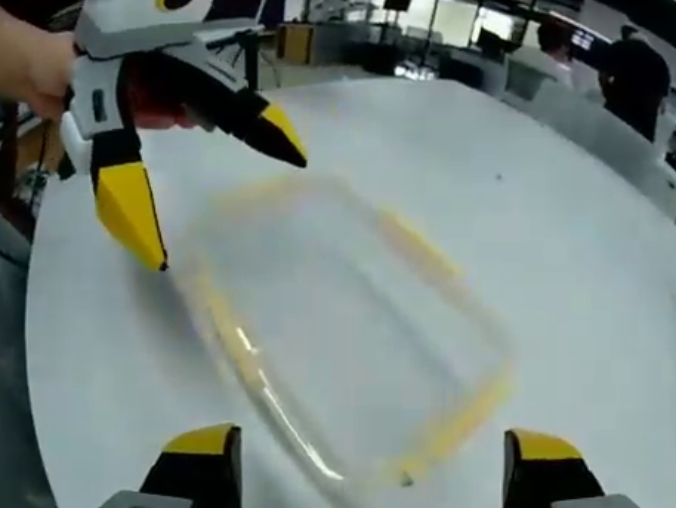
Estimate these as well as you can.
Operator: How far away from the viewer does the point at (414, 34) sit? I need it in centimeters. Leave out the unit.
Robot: 422.2
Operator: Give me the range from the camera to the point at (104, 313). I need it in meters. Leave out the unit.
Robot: 0.201
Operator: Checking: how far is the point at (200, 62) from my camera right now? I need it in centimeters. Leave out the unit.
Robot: 16.1
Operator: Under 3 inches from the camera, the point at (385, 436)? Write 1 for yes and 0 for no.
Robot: 0
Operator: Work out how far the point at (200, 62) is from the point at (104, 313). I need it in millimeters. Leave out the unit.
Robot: 198
